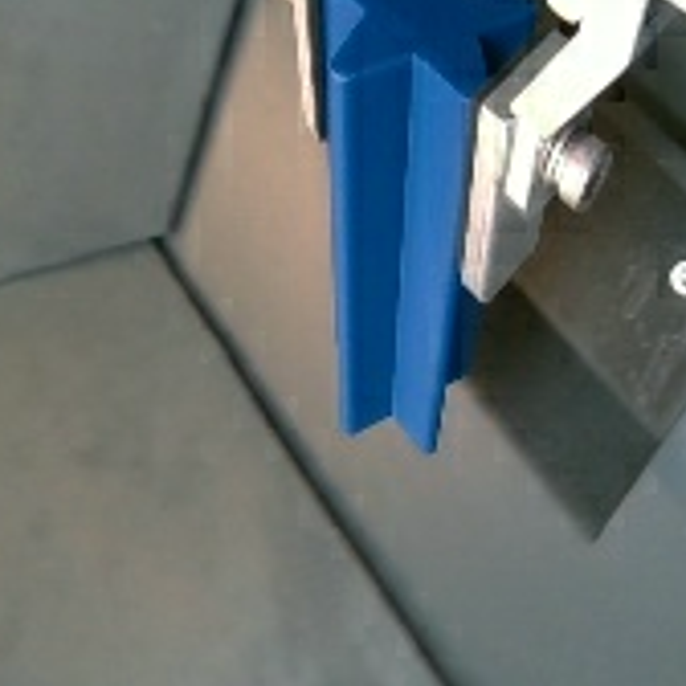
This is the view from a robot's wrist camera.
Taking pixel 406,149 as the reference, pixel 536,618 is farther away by 6.5 inches.
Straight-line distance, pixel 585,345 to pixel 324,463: 6.5 inches.
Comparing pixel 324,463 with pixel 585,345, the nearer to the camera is pixel 585,345.
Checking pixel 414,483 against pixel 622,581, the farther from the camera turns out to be pixel 414,483.
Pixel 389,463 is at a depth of 13.2 inches.
